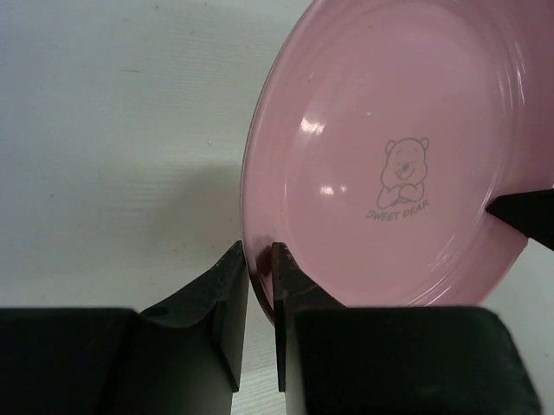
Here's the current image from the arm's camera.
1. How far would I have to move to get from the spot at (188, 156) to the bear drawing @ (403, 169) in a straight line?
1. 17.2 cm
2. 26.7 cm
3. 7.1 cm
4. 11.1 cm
1. 17.2 cm
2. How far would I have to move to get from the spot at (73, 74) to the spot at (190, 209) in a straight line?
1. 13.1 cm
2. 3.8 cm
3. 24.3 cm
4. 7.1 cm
1. 13.1 cm
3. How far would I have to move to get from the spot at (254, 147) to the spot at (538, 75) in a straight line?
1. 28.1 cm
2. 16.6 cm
2. 16.6 cm
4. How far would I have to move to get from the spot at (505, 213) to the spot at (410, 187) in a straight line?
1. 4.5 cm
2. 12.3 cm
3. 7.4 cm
3. 7.4 cm
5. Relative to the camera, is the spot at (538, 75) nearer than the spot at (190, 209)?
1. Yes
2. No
1. Yes
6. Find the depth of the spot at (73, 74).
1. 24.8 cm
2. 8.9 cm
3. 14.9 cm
1. 24.8 cm
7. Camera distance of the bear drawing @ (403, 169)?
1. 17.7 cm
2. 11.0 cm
1. 17.7 cm
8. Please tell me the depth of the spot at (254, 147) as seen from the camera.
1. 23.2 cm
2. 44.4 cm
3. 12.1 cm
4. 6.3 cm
3. 12.1 cm
